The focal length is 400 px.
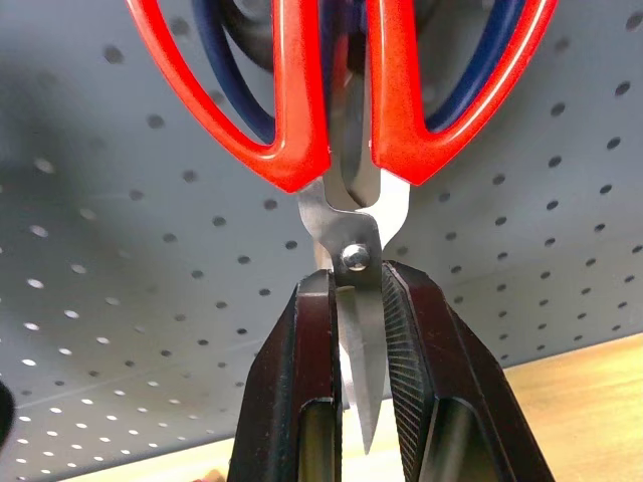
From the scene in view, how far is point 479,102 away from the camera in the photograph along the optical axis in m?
0.08

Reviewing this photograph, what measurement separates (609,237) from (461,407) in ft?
0.71

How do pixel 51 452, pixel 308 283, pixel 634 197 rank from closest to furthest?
pixel 308 283 → pixel 634 197 → pixel 51 452

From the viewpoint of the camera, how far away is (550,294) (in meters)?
0.25

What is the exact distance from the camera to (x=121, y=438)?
0.30 m

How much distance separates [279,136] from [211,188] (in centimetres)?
10.8

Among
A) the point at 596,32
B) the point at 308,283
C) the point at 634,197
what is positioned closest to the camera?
the point at 308,283

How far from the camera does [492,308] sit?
0.832 feet

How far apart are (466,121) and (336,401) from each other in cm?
5.8

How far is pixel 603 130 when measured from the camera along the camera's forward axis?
175mm

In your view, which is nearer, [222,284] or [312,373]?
[312,373]

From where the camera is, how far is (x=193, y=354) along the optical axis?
0.26 metres

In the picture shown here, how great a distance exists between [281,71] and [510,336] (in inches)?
10.33

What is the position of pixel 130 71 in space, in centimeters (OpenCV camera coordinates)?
(-7.0, -6.4, 14.7)

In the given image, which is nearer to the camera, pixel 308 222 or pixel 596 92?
pixel 308 222

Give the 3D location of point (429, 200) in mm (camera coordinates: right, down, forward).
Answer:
(54, -21, 193)

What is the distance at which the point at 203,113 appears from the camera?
0.09 m

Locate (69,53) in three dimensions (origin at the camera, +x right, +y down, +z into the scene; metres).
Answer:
(-0.090, -0.069, 0.142)

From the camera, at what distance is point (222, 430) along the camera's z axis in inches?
11.76

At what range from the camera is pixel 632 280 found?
0.25 meters

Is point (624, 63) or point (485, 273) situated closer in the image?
point (624, 63)

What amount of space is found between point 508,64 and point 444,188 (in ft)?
0.39

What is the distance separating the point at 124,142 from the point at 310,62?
122mm
